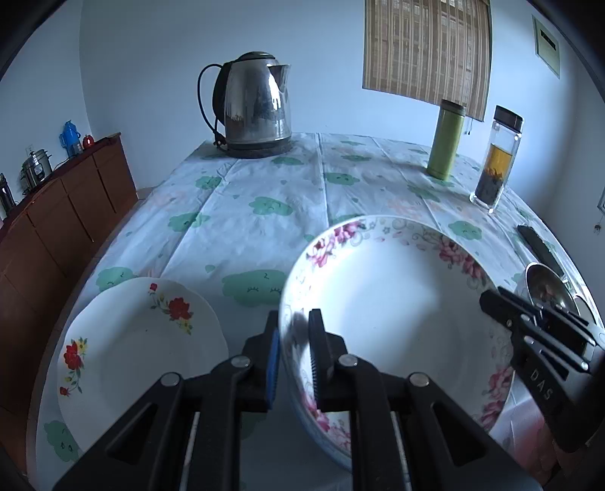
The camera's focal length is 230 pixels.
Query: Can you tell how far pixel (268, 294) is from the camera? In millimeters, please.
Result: 210 millimeters
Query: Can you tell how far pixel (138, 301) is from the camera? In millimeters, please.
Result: 178 millimeters
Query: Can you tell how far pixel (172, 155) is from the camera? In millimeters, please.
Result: 1687 millimeters
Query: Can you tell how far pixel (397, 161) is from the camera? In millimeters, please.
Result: 478 millimeters
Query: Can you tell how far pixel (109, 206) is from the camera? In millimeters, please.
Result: 1539 millimeters
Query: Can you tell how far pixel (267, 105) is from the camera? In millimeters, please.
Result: 415 millimeters
